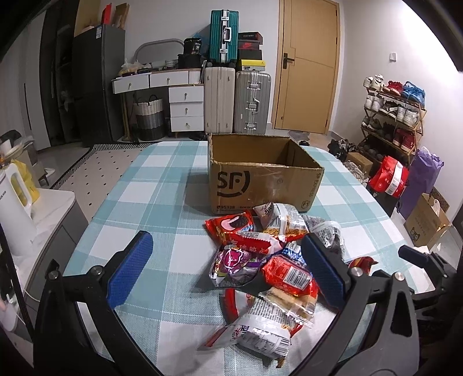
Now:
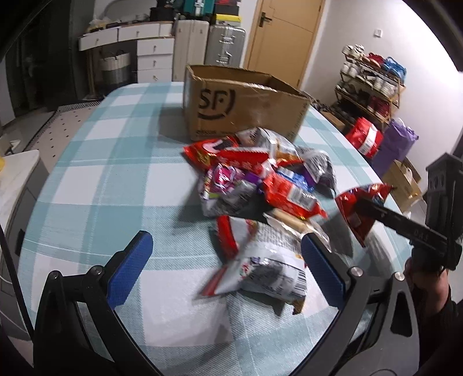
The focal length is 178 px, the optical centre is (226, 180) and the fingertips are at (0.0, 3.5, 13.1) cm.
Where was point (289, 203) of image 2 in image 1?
[284, 284]
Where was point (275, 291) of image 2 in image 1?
[260, 350]
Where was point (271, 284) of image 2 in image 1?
[257, 345]
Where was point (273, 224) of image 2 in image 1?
[267, 301]
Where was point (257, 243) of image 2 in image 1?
[250, 315]
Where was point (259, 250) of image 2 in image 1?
[250, 321]
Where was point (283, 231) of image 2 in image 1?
[275, 306]
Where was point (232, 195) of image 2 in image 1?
[238, 274]
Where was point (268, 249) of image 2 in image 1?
[258, 320]
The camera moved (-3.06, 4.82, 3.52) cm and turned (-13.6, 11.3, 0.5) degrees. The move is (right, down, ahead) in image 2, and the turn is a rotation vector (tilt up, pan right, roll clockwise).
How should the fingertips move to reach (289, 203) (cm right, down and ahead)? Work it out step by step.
In image 1: (284, 284)
Lens distortion: too large to triangulate
Depth by eye ≈ 16.0 cm
Right of the camera ≈ 5.9 cm
Down from the camera ≈ 2.1 cm
Offset = (right, down, depth) − fingertips = (5.9, 2.1, 16.0) − (0.0, 3.5, 13.1) = (5.9, -1.4, 2.9) cm
Between the fingers? no
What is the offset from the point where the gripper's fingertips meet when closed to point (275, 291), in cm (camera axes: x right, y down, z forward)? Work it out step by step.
In image 1: (260, 350)
Lens distortion: too large to triangulate
Depth by eye ≈ 12.0 cm
Right of the camera ≈ 3.9 cm
Down from the camera ≈ 8.9 cm
Offset = (right, down, depth) − fingertips = (3.9, 8.9, 12.0) − (0.0, 3.5, 13.1) = (3.9, 5.4, -1.1) cm
Between the fingers? no
